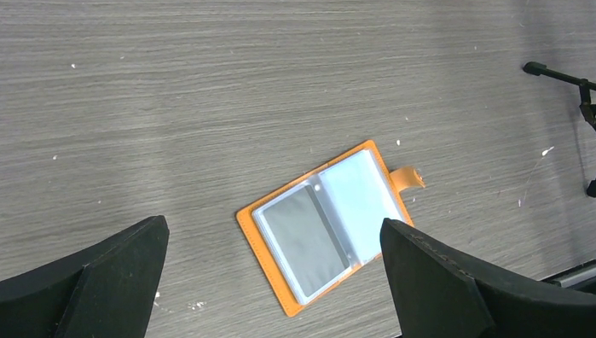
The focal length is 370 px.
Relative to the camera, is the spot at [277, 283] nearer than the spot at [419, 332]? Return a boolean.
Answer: False
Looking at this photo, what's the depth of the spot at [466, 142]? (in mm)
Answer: That's 431 mm.
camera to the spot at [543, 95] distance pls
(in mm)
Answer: About 496 mm.
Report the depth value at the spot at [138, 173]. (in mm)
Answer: About 287 mm.
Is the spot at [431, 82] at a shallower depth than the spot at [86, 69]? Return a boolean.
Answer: False
